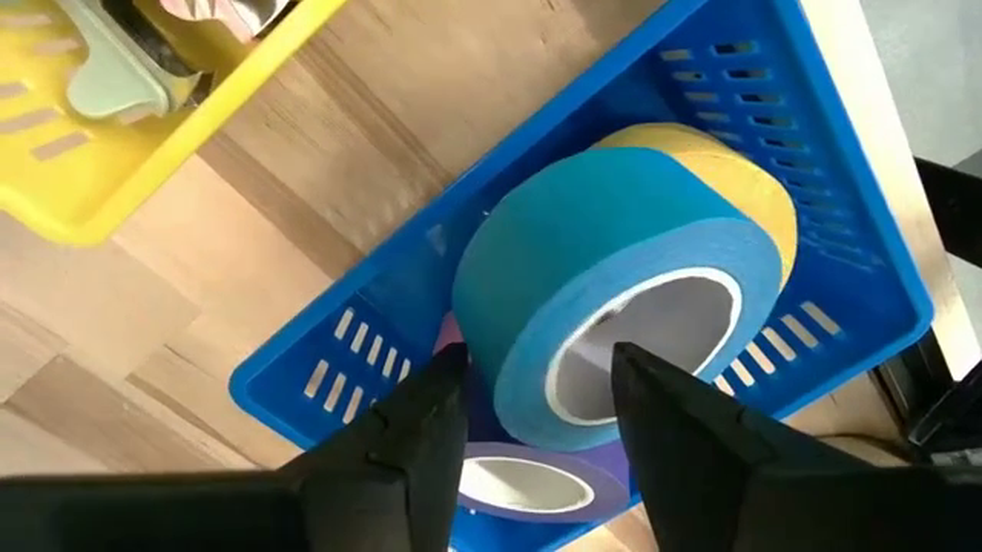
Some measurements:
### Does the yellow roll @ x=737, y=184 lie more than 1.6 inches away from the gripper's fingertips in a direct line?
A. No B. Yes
B. Yes

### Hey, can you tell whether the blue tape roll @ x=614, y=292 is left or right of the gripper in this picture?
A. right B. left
A. right

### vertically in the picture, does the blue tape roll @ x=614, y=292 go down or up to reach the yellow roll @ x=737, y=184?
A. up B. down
A. up

